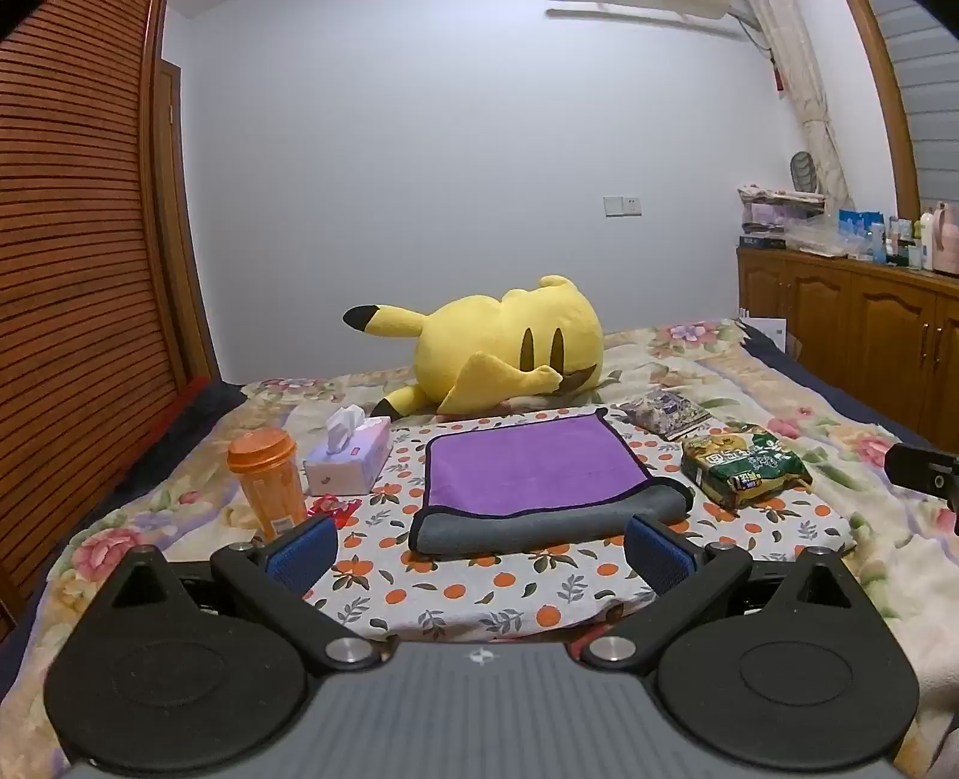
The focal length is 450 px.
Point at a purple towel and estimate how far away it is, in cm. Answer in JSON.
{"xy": [570, 461], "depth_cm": 62.3}
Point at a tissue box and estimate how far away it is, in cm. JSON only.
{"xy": [347, 471], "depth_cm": 59.0}
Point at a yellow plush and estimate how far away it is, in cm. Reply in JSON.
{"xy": [484, 353], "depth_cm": 78.7}
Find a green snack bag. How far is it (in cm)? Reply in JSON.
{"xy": [741, 469], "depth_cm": 46.8}
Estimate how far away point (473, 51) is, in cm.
150.4
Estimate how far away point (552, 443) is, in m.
0.686
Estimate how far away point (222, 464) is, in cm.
72.1
